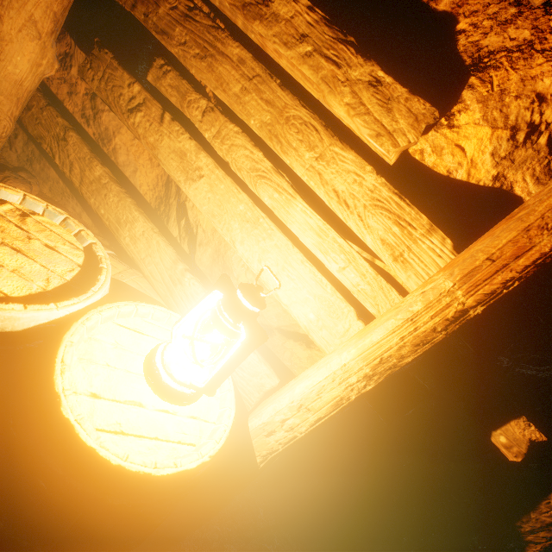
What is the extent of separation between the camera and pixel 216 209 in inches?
57.3

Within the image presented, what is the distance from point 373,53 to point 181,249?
1690mm

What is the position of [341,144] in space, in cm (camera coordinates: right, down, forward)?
(29, -59, 123)

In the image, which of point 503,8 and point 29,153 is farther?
point 29,153

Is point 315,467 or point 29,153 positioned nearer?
point 315,467

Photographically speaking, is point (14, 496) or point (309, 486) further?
point (309, 486)

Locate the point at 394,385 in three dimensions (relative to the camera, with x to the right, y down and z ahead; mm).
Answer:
(524, 482, 1220)

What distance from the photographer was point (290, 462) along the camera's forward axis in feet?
6.66

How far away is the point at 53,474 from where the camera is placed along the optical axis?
23.7 inches

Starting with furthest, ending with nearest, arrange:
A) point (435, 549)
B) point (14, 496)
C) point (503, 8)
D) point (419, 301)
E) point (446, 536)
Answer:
point (435, 549)
point (446, 536)
point (503, 8)
point (419, 301)
point (14, 496)

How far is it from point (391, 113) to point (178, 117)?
163 centimetres

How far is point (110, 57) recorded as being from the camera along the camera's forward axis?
1624 millimetres

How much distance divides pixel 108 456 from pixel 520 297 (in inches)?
61.7

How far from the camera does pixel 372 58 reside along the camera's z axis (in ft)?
3.78

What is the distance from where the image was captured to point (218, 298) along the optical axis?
0.89m

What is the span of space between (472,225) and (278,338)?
1.40 metres

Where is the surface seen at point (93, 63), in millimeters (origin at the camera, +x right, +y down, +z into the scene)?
(-1106, -1289, 1673)

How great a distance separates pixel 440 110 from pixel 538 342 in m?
1.06

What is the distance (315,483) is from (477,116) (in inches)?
91.1

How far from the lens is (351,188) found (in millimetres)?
1227

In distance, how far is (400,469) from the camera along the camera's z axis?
166cm

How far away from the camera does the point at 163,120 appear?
153 cm

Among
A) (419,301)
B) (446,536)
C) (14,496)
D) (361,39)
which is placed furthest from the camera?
(446,536)
